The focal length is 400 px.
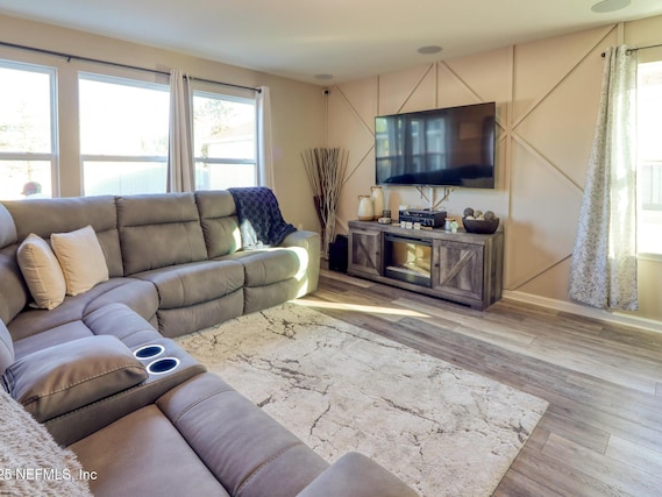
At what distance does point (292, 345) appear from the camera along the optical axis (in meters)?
2.93

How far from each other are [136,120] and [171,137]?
39 cm

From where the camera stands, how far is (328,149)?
5631mm

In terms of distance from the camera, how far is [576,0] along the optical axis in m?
2.75

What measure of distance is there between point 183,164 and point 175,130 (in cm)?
34

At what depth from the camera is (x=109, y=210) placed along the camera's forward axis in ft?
10.5

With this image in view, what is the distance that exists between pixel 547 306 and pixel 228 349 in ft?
9.57

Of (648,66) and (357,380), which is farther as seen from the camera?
(648,66)

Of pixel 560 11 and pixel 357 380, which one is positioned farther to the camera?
pixel 560 11

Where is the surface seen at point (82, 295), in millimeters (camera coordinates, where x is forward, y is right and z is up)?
(2582, -1585, -296)

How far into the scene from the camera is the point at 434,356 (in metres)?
2.74

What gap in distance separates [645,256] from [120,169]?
15.8 ft

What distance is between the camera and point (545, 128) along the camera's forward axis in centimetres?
362

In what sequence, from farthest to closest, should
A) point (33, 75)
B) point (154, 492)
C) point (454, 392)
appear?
point (33, 75) → point (454, 392) → point (154, 492)

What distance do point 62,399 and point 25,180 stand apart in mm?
3115

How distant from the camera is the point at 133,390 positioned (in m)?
1.34

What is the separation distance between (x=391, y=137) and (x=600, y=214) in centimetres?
232

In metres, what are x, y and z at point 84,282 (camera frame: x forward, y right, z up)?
(2.66, -1.62, -0.22)

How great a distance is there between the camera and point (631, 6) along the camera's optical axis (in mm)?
2823

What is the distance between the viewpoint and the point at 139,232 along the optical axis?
10.8 feet

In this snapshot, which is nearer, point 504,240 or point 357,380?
point 357,380

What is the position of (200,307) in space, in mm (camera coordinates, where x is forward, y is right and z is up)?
(3109, -1005, -458)

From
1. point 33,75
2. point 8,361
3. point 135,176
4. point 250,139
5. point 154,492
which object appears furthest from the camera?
point 250,139
